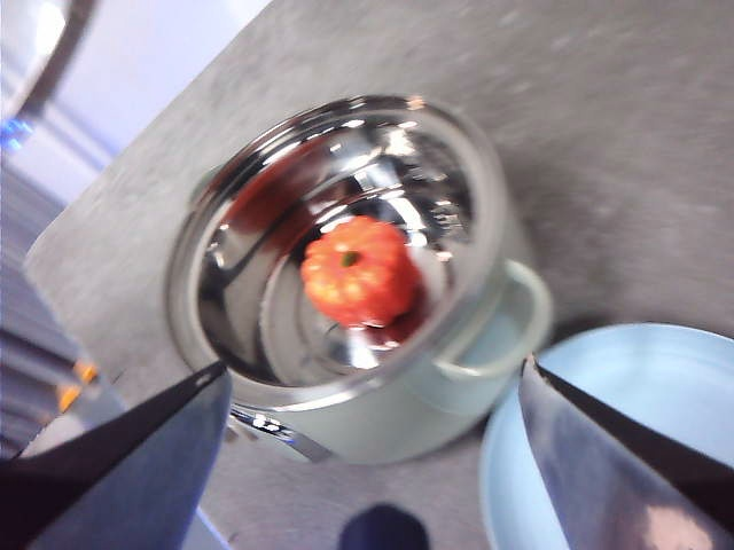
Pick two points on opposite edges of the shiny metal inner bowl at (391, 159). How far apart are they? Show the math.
True size ≈ 22.1 cm
Edges: (170, 284), (502, 198)
Size in the image = √((502 - 170)² + (284 - 198)²) = 343 px
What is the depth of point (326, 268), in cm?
34.8
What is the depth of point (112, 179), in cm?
74.2
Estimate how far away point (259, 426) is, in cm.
30.0
